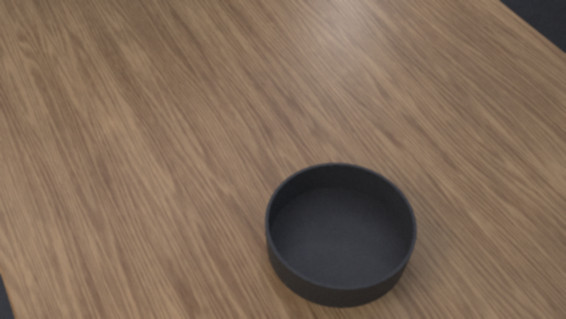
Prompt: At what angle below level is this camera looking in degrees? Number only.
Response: 50

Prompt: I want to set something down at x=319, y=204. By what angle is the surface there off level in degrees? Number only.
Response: 0

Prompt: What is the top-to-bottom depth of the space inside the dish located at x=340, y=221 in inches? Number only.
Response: 1.0

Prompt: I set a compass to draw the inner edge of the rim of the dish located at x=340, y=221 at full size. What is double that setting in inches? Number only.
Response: 3.9

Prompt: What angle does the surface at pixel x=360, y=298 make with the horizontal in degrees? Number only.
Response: 87

